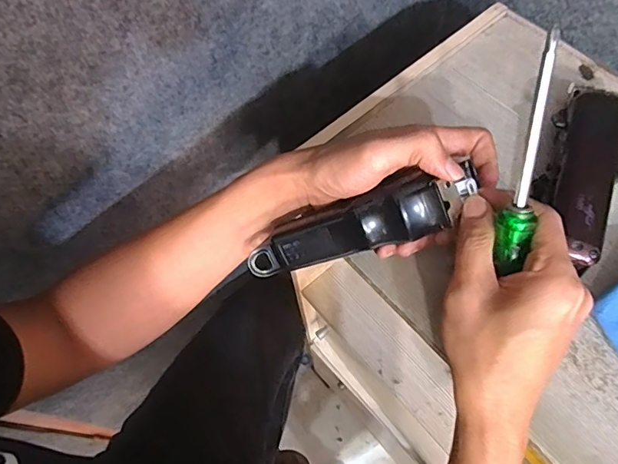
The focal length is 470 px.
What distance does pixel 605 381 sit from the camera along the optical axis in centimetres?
32.4

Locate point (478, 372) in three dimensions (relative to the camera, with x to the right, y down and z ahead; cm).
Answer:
(9.8, 8.1, 27.5)

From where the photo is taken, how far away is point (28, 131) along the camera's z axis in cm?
37.7

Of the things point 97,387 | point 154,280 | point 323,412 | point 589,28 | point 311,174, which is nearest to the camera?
point 311,174

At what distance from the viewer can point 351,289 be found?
0.648 m

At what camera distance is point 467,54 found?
0.461 meters

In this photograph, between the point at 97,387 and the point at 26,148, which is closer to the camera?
the point at 26,148

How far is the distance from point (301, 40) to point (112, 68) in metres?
0.225

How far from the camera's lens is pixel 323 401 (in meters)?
1.171

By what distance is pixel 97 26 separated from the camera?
0.358m

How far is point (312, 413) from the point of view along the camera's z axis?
3.822 feet

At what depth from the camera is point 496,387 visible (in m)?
0.273

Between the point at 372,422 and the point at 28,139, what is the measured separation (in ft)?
3.228

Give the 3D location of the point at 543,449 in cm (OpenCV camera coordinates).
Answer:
(15.1, 14.0, 30.8)

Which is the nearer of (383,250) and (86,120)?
(383,250)

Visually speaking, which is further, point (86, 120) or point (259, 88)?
point (259, 88)

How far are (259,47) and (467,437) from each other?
0.406 metres

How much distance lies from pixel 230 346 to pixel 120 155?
1.167ft

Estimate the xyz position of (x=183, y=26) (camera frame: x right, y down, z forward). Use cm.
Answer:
(-11.0, -17.9, 40.8)

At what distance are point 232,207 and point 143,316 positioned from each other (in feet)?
0.406

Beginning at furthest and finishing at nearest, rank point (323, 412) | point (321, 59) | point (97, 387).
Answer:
point (323, 412), point (97, 387), point (321, 59)

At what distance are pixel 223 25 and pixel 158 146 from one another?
5.45 inches

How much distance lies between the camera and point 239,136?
565 millimetres
